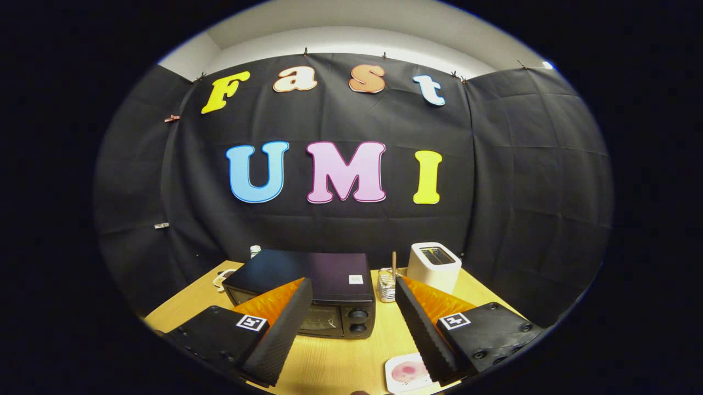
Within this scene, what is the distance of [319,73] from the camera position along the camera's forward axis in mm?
729

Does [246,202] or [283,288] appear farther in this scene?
[246,202]

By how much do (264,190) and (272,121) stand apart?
0.399 meters

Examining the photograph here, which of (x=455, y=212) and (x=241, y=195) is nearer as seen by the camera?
(x=241, y=195)

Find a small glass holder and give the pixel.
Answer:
(386, 285)

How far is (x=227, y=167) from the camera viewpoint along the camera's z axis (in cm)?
72.7

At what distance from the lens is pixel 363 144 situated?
82.3 centimetres

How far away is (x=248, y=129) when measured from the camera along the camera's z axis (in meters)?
0.719

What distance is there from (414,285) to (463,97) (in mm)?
1421

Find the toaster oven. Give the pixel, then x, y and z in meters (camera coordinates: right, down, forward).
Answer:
[331,282], at (-0.054, 0.193, 0.354)

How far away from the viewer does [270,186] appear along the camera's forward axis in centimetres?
78.2

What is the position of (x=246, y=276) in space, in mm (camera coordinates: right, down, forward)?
(-263, 197, 340)

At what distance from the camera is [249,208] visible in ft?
2.534

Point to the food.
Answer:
(409, 373)

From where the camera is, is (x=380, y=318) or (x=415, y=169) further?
(x=415, y=169)

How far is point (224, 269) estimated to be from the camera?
1.984ft

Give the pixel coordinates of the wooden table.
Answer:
[340,365]

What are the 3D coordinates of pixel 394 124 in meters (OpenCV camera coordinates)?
(0.200, -0.481, 0.836)

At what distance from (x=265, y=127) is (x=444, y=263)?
3.279 ft

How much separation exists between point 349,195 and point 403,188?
0.275 meters

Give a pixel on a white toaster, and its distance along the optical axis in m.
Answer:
[434, 266], 0.447 m

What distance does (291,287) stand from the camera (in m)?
0.123
